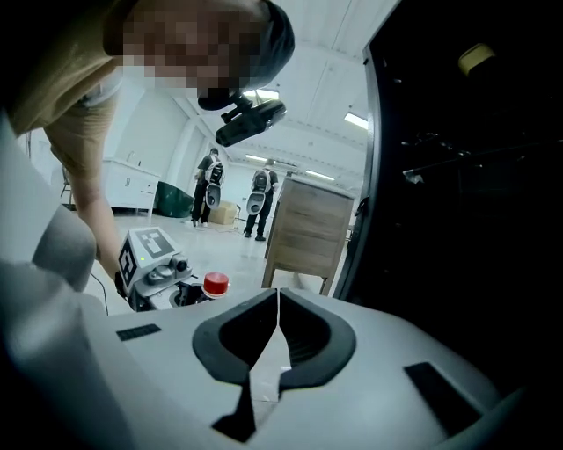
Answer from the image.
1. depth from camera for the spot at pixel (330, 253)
Roughly 77.9 cm.
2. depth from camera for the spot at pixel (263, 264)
Roughly 133.8 cm.
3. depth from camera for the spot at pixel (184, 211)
Roughly 259.4 cm.
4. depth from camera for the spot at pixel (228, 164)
Roughly 490.7 cm.
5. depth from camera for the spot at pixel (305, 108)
Roughly 225.0 cm.
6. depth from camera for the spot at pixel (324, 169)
Roughly 459.0 cm.
